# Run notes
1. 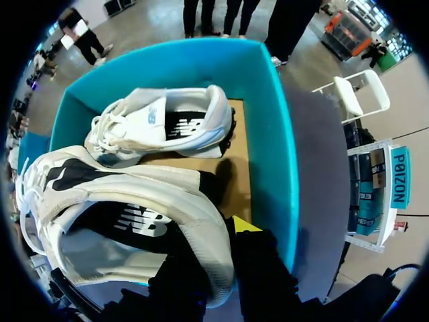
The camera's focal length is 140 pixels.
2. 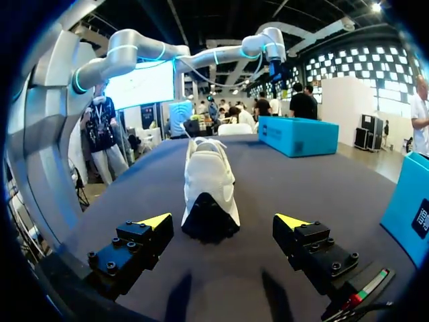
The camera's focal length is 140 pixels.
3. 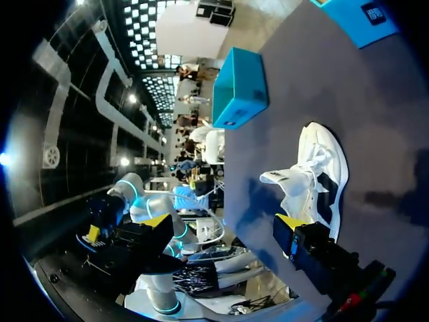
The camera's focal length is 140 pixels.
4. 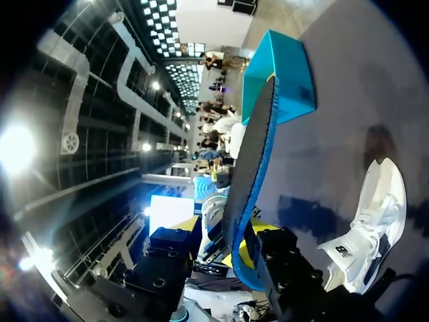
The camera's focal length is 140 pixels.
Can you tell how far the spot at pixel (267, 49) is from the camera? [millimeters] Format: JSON {"answer_mm": 400}
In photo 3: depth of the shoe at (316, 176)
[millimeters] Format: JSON {"answer_mm": 215}
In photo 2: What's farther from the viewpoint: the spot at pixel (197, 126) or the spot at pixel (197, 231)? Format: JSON {"answer": "spot at pixel (197, 126)"}
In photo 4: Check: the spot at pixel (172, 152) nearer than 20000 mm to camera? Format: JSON {"answer": true}
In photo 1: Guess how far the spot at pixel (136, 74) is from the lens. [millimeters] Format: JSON {"answer_mm": 160}
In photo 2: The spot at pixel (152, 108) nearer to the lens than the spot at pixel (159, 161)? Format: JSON {"answer": false}
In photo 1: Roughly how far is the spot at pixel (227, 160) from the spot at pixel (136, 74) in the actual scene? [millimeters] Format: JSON {"answer_mm": 221}
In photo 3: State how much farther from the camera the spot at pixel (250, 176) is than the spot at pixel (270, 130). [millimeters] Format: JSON {"answer_mm": 165}
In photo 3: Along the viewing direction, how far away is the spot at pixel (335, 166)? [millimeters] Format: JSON {"answer_mm": 204}
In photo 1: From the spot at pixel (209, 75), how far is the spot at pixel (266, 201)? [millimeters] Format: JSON {"answer_mm": 210}
